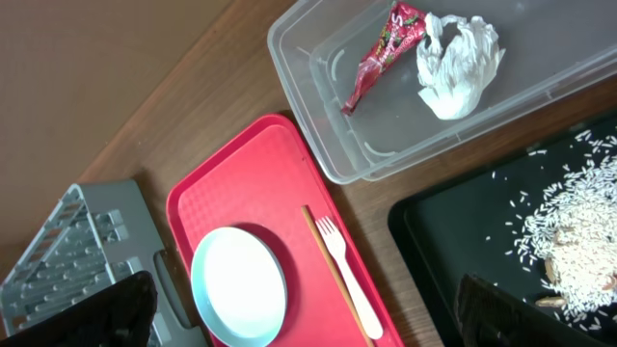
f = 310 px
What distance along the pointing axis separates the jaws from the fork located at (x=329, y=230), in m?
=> Approximately 0.267m
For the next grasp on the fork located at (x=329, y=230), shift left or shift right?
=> Right
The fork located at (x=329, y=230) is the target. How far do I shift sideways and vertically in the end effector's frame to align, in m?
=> Right 0.029m; down 0.166m
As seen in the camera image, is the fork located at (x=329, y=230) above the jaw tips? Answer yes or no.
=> Yes
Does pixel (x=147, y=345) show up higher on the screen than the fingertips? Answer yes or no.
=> No
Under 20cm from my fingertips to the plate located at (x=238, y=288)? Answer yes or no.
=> No
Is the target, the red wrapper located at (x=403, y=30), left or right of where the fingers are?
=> Right
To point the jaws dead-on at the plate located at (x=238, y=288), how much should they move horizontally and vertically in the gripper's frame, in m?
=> Left 0.107m; down 0.298m
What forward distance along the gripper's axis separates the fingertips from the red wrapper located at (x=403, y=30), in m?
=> Approximately 0.306m
